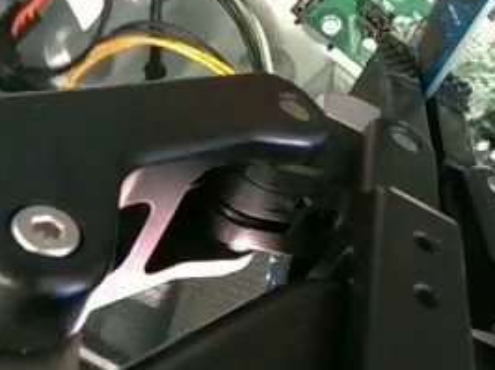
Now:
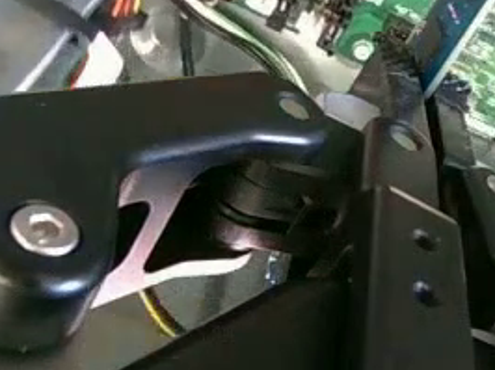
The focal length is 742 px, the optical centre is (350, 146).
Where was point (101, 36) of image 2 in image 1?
out of view
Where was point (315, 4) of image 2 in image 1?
out of view
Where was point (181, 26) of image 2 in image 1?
out of view
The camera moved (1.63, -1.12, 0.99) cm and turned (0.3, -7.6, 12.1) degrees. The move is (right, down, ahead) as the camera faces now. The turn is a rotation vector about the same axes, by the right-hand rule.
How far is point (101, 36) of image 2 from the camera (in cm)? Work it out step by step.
In image 1: out of view, so can't triangulate
Estimated depth ≈ 21.0 cm
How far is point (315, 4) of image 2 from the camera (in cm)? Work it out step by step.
In image 1: out of view, so can't triangulate
Estimated depth ≈ 26.7 cm
